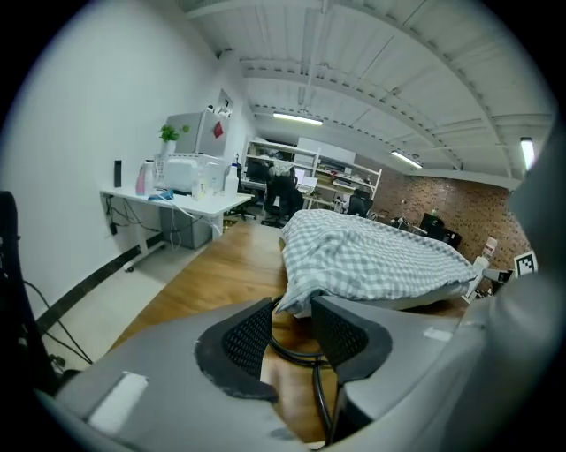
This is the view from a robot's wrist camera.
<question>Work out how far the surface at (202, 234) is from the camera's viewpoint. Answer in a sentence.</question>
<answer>The distance from the camera to the surface at (202, 234) comes out to 1.51m.</answer>
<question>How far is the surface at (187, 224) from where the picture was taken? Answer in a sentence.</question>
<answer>Measured from the camera, the surface at (187, 224) is 1.27m away.</answer>
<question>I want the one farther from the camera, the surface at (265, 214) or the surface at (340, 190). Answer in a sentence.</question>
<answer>For the surface at (265, 214) versus the surface at (340, 190), the deeper object is the surface at (340, 190).</answer>
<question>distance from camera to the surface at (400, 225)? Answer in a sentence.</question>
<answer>The distance between the lens and the surface at (400, 225) is 2.97m.</answer>
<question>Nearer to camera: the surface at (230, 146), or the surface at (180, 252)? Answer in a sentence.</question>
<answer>Depth-wise, of the surface at (230, 146) and the surface at (180, 252), the nearer is the surface at (180, 252).</answer>
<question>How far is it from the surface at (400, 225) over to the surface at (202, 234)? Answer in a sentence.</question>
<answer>The 3D distance between the surface at (400, 225) and the surface at (202, 234) comes to 4.41m.</answer>
